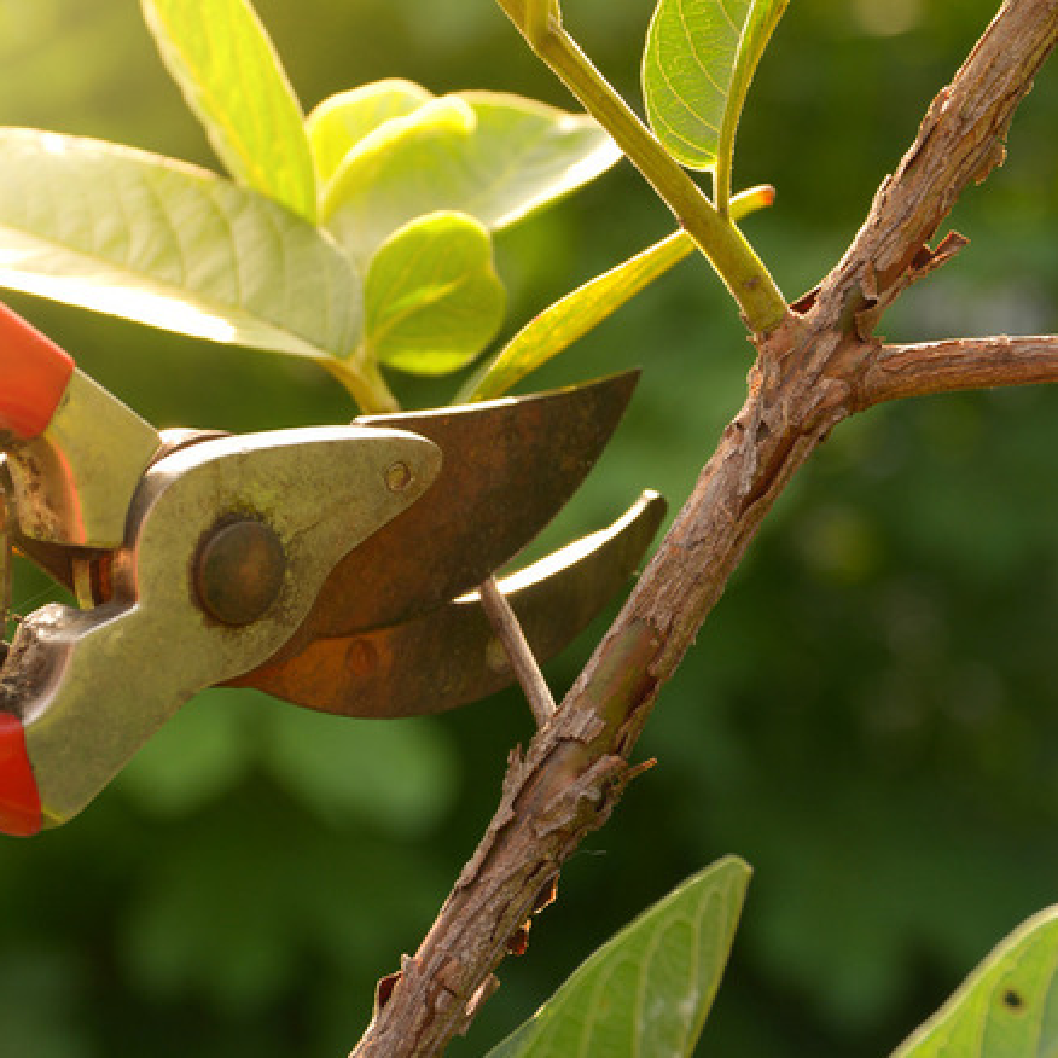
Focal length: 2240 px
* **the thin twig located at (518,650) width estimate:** 0.1 inches
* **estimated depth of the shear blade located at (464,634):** 10.4 inches
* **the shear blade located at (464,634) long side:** 2.1 inches
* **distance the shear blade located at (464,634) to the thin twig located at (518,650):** 0.4 inches
